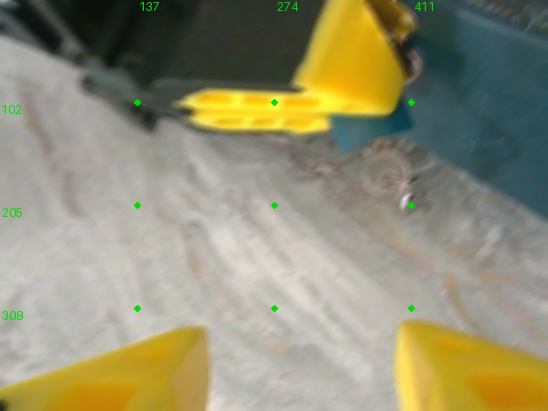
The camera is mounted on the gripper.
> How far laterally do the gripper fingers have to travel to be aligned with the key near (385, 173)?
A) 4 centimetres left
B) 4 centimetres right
B)
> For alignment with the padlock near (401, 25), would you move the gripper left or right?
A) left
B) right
B)
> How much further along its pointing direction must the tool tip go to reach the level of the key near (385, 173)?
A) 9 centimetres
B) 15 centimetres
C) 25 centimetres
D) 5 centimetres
B)
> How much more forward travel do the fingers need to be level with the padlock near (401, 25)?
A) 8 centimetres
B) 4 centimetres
A)
